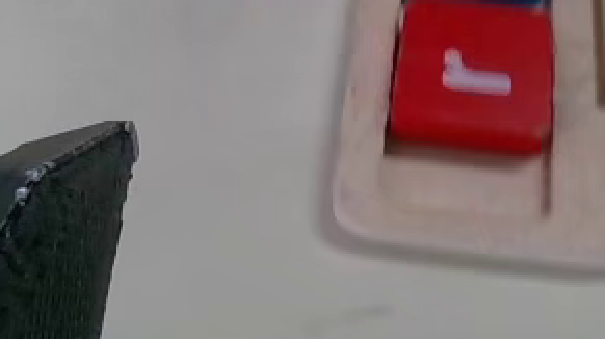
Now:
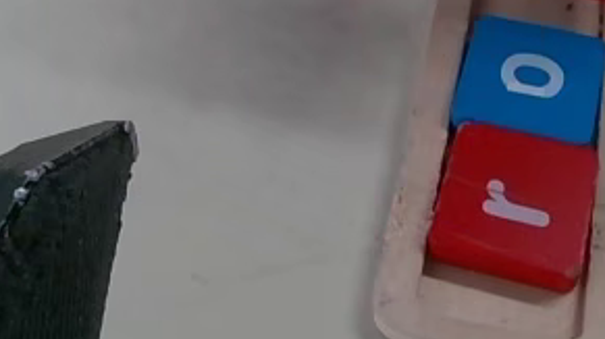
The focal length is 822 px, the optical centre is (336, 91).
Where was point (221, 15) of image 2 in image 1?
out of view
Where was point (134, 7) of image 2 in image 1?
out of view
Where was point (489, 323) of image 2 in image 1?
[455, 208]
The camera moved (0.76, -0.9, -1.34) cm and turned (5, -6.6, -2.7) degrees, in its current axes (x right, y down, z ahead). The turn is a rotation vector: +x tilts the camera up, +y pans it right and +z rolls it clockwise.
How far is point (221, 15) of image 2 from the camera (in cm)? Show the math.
In image 1: out of view, so can't triangulate
Estimated depth ≈ 20.3 cm
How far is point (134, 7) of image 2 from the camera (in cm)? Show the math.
In image 1: out of view, so can't triangulate
Estimated depth ≈ 20.4 cm
